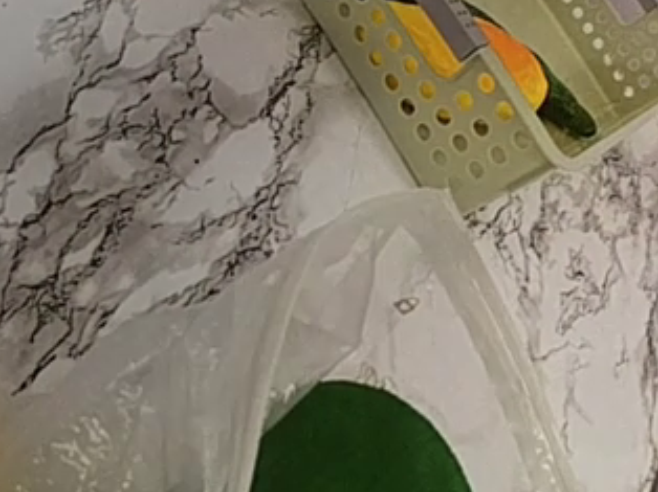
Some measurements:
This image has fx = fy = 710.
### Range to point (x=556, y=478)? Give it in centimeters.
About 32.4 centimeters.

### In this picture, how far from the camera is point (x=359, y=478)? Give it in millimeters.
It's 111 millimeters away.

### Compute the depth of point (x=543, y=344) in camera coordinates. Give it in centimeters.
37.0 centimeters from the camera.

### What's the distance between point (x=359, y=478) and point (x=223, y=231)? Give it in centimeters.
Around 17.9 centimeters, point to point.

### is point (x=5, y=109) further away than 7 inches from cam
Yes

